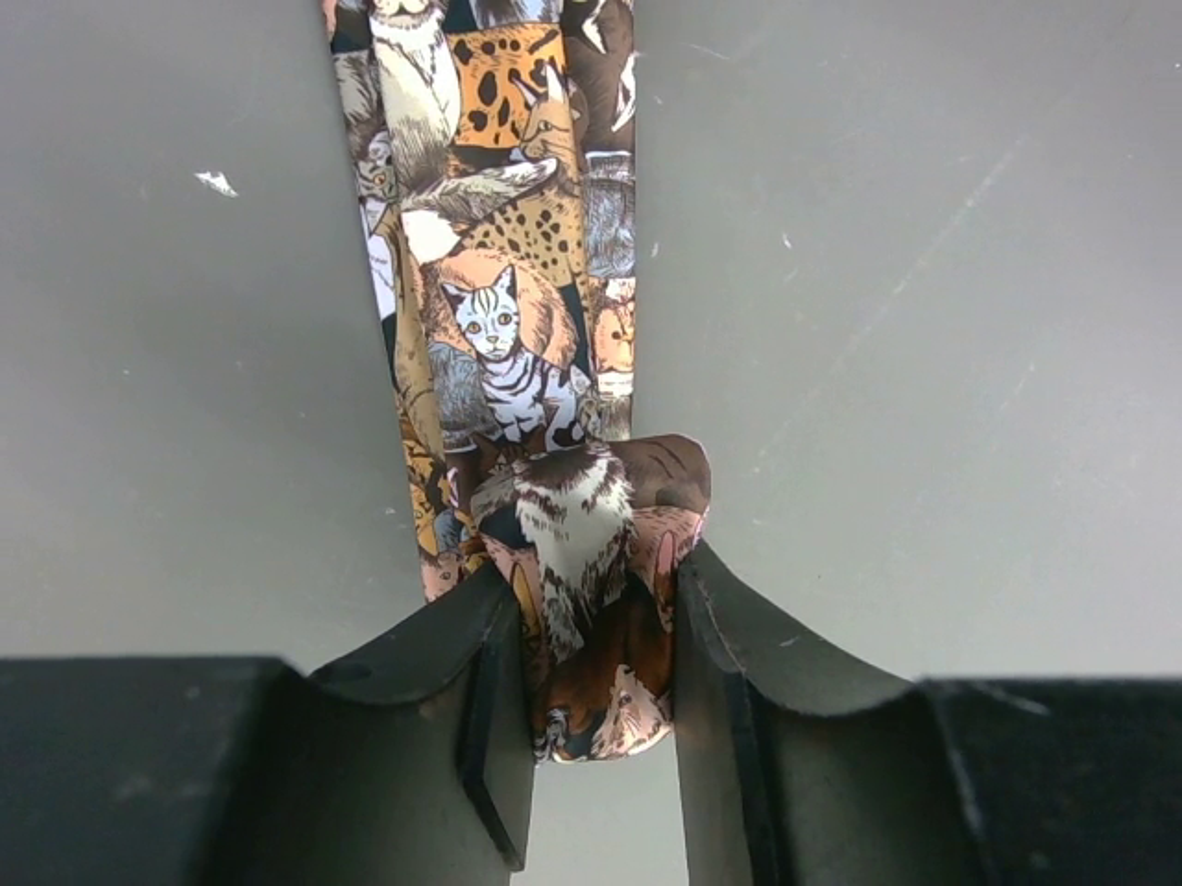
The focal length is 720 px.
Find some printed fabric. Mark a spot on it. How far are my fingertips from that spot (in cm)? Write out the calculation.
Where the fingertips would meet: at (605, 537), depth ≈ 14.9 cm
Printed fabric: at (490, 109), depth ≈ 11.7 cm
Forward = object depth − fingertip depth = 11.7 − 14.9 = -3.2 cm
Right of the fingertips ≈ -1.9 cm
Down from the fingertips ≈ -7.4 cm
Total distance = √(forward² + right² + down²) = √((-3.2)² + (-1.9)² + (-7.4)²) = 8.3 cm
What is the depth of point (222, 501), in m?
0.146
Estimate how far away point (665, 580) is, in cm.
11.5
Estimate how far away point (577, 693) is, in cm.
11.6
